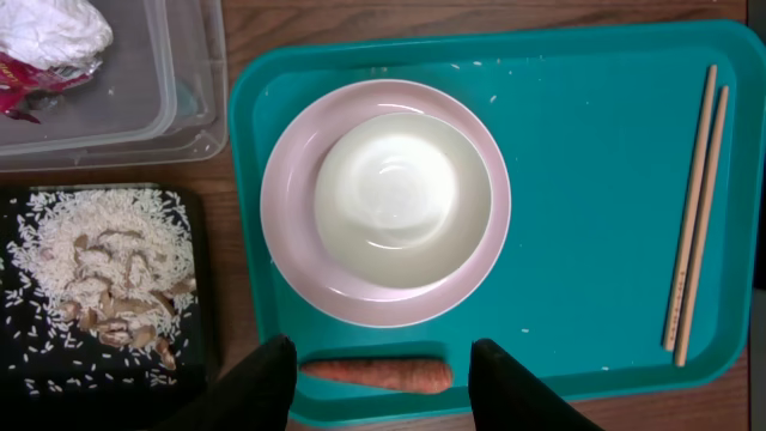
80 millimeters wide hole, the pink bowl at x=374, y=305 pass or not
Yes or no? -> no
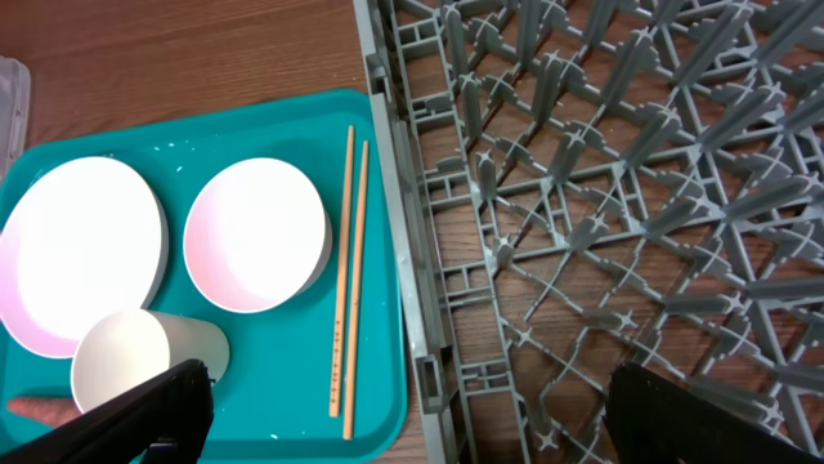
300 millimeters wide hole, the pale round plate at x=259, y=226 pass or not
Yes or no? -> yes
